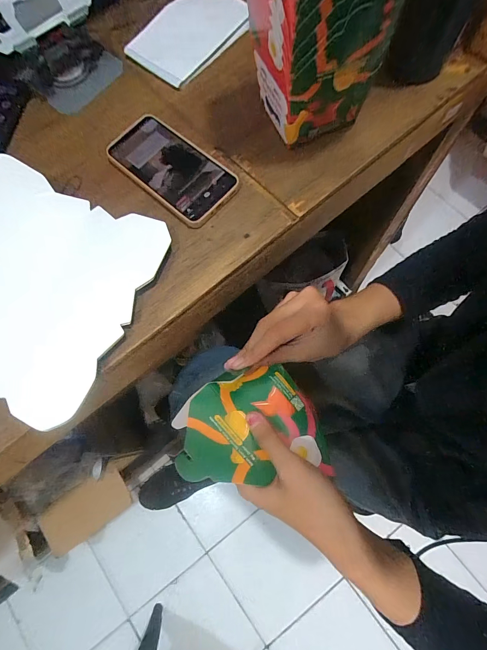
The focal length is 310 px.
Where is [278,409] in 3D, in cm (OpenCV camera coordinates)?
(3.1, 7.7, 26.8)

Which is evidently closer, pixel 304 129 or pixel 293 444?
pixel 293 444

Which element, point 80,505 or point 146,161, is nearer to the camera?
point 146,161

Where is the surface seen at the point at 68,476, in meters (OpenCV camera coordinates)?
(-0.389, 0.341, 0.653)

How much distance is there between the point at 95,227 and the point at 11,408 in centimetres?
21.8

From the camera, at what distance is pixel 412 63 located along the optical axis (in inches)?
14.91

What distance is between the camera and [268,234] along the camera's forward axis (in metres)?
0.352

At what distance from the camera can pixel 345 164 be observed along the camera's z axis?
0.369 meters

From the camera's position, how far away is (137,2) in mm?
484

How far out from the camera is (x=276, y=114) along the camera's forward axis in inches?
14.56

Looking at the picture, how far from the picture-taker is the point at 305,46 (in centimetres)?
27.6

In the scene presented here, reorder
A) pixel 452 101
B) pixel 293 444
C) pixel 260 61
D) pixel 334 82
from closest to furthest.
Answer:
pixel 293 444
pixel 334 82
pixel 260 61
pixel 452 101

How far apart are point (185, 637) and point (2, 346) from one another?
3.353ft

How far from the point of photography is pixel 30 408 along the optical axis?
0.292m

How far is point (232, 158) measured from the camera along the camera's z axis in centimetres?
39.1

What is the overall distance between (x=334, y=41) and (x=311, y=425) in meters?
0.324

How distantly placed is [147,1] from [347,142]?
373mm

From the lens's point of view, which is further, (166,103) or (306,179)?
(166,103)

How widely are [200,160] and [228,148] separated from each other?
0.141 ft

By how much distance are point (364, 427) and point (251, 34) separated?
21.43 inches

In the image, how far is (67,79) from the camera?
447 millimetres

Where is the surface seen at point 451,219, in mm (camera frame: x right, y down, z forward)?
(777, -383, 1192)

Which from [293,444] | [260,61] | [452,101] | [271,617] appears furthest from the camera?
[271,617]
